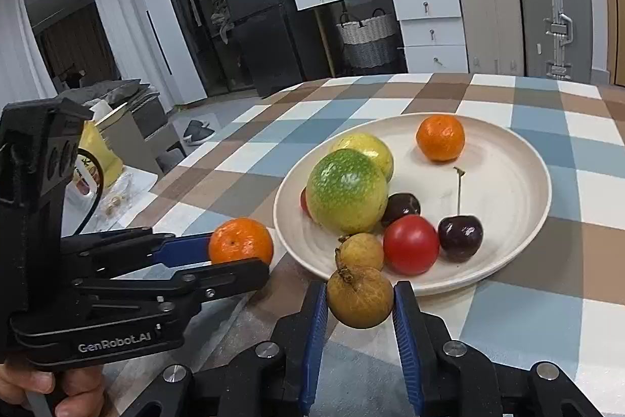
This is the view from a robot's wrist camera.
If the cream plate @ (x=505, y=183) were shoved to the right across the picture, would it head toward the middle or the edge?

The edge.

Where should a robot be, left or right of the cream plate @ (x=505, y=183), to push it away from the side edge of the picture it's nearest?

Right.

